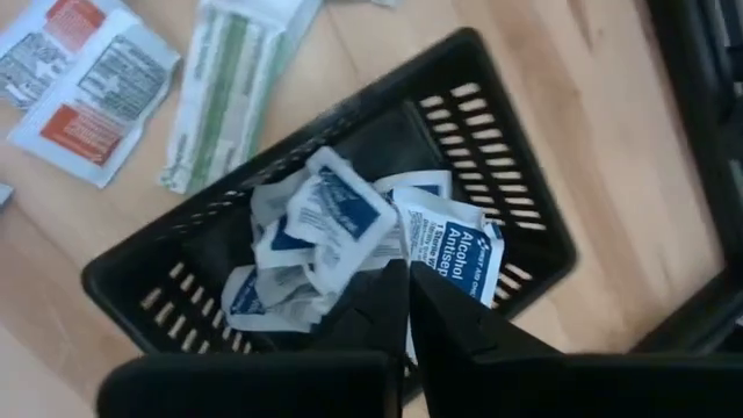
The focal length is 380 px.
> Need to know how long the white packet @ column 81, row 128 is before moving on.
close to 6.4cm
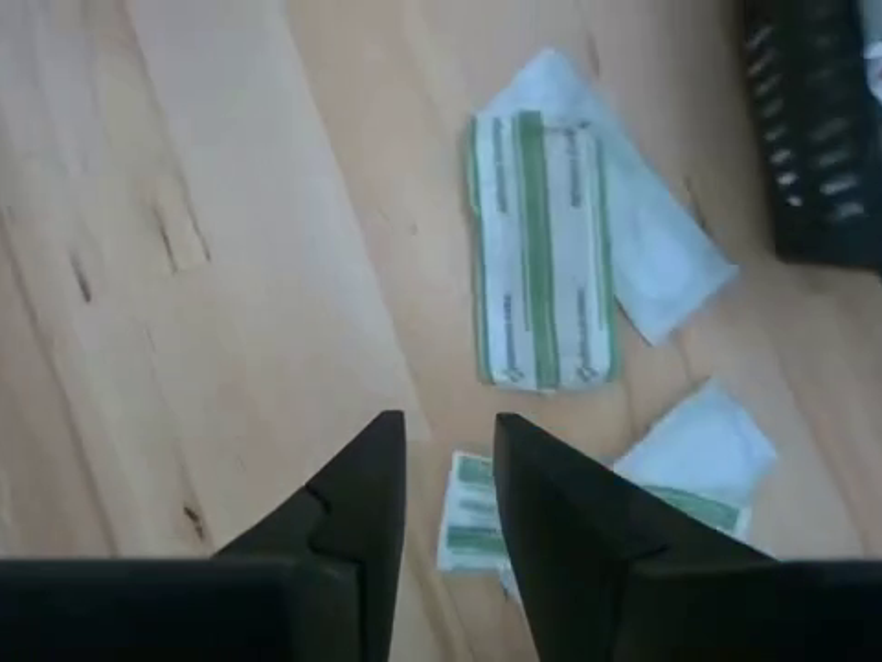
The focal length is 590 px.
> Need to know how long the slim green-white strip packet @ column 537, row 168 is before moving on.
close to 8.6cm
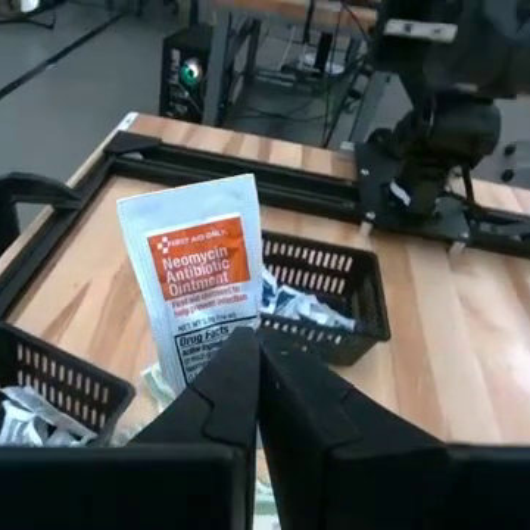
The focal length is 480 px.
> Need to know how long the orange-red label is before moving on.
close to 2.2cm
